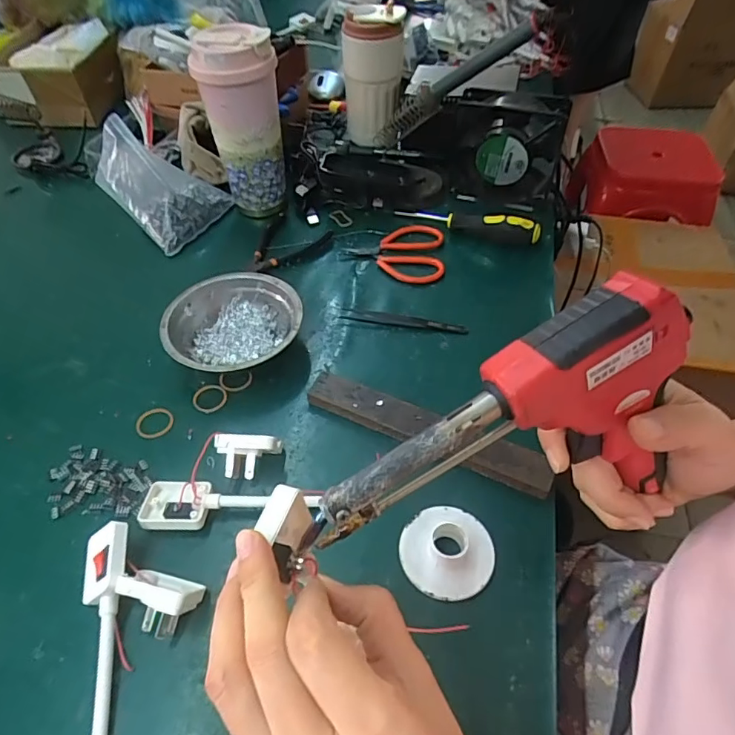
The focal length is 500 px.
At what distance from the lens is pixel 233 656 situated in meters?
0.168

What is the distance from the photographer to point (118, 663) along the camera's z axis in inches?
12.28

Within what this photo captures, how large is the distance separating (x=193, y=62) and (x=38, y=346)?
31.0 cm

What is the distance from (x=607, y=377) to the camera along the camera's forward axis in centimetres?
21.1

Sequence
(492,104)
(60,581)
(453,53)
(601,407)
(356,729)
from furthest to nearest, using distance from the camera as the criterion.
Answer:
(453,53)
(492,104)
(60,581)
(601,407)
(356,729)

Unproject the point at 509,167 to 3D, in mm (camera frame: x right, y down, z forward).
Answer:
(159, -224, 565)

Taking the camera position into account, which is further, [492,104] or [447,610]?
[492,104]

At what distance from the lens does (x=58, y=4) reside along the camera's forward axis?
0.720m

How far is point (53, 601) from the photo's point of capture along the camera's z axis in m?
0.335

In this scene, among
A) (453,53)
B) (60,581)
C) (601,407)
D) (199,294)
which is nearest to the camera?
(601,407)

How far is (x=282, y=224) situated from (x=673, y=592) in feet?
1.690

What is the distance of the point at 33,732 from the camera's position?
0.291 m

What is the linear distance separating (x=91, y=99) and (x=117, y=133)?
228 mm

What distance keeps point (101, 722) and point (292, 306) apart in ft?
1.105

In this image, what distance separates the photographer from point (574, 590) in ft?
1.601

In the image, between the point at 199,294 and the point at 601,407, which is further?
the point at 199,294

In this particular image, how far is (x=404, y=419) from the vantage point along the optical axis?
41.5 centimetres

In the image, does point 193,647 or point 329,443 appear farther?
point 329,443

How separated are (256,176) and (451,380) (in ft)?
1.048

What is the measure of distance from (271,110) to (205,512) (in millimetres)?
401

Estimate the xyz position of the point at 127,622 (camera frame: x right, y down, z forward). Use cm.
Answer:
(-15.9, 16.9, 32.6)

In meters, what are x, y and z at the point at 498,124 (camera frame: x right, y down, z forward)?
(0.142, -0.265, 0.552)

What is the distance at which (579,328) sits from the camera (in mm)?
204
